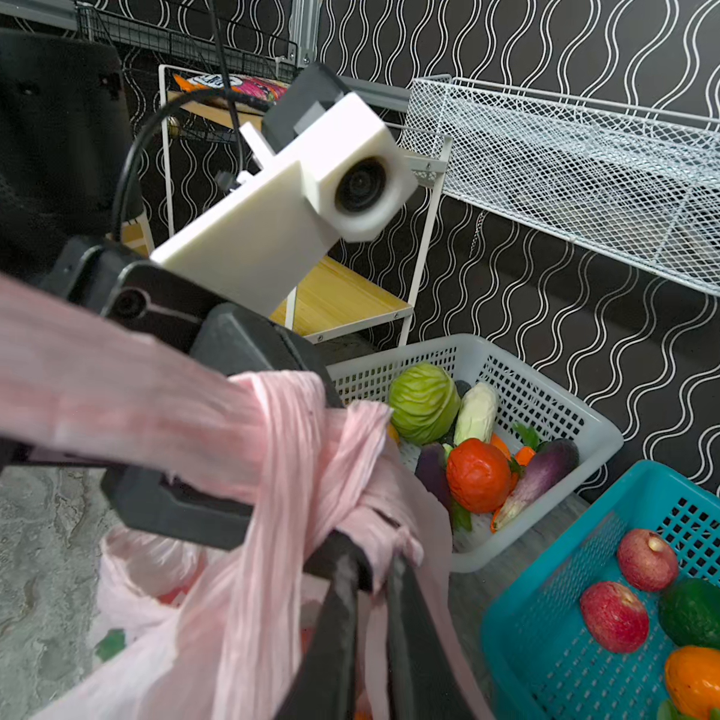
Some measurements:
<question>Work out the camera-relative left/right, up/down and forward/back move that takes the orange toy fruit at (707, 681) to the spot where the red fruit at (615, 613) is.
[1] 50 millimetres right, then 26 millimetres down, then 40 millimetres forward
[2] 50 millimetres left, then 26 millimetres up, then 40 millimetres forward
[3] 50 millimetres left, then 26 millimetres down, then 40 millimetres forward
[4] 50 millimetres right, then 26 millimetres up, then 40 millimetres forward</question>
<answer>[2]</answer>
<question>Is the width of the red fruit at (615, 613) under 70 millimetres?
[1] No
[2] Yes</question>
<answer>[2]</answer>
